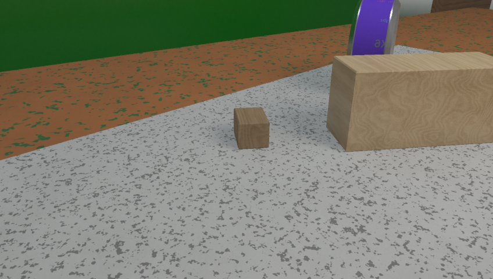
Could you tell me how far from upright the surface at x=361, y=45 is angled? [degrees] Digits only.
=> 11
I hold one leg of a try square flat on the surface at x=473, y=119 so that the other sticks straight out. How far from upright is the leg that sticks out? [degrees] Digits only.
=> 90
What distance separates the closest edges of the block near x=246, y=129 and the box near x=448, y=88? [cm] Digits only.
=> 5.0
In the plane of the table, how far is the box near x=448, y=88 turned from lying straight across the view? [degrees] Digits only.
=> 8
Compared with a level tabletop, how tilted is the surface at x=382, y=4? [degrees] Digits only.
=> 24
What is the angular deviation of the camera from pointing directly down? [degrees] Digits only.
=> 64
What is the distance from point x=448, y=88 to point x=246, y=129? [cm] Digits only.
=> 13.3
